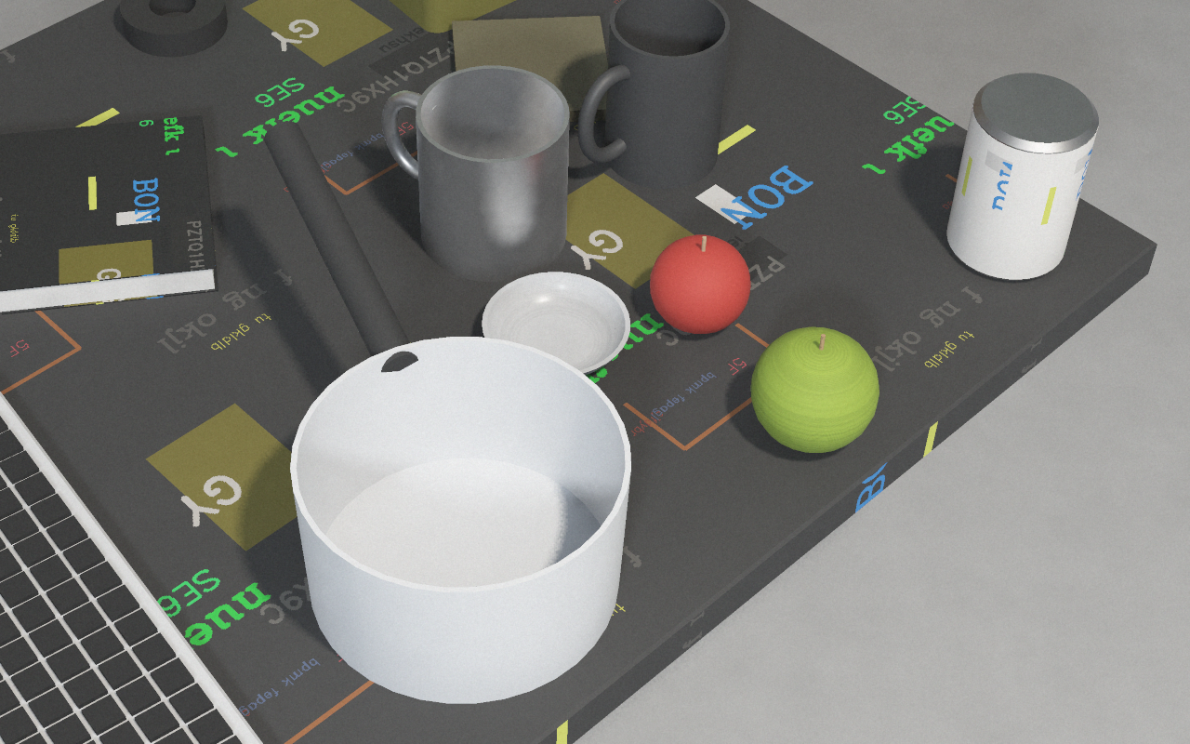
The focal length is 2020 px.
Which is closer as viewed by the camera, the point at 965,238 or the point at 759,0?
the point at 965,238

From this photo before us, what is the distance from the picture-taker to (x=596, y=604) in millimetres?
1019

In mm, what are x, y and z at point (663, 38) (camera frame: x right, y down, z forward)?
(44, -215, 1300)

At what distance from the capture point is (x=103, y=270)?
120.2 cm

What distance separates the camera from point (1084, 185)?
227.2 centimetres

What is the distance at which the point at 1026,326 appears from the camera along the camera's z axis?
48.03 inches

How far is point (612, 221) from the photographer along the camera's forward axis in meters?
1.275

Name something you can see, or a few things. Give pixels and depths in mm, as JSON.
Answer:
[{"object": "pot", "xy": [451, 492], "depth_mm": 1111}, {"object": "can", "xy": [1021, 176], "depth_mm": 1183}]

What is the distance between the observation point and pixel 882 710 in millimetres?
1773

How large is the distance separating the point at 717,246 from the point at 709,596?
0.729 ft

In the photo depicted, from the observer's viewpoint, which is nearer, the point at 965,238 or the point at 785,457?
the point at 785,457

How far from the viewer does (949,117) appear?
2350mm

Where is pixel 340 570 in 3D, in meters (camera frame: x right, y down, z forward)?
(-0.122, 0.096, 0.971)

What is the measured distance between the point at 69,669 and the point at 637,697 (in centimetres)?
83.6

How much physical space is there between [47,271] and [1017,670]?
0.985 metres

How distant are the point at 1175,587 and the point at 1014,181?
81.2 cm

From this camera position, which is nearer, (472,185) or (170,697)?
(170,697)

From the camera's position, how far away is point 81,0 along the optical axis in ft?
8.063
